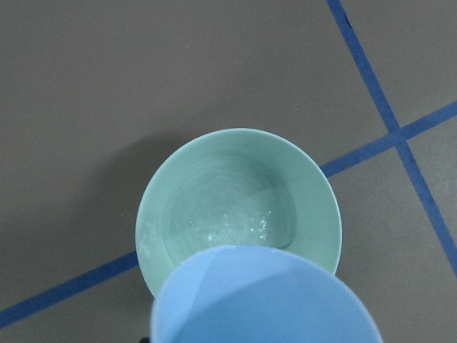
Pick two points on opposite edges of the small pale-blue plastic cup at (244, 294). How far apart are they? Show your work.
Physical size ≈ 8.4 cm
Endpoints: (159, 294), (354, 294)
Size in the image = 354 - 159 = 195 px
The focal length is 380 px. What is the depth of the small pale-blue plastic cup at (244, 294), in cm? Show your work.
Distance from the camera = focal length · physical size / size in the image = 380 · 8.4 / 195 = 16.4 cm
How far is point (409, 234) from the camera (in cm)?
27.4
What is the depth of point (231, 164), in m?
0.255
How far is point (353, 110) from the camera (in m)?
0.280
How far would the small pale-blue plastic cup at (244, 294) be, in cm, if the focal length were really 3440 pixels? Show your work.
Distance from the camera = focal length · physical size / size in the image = 3440 · 8.4 / 195 = 148.2 cm
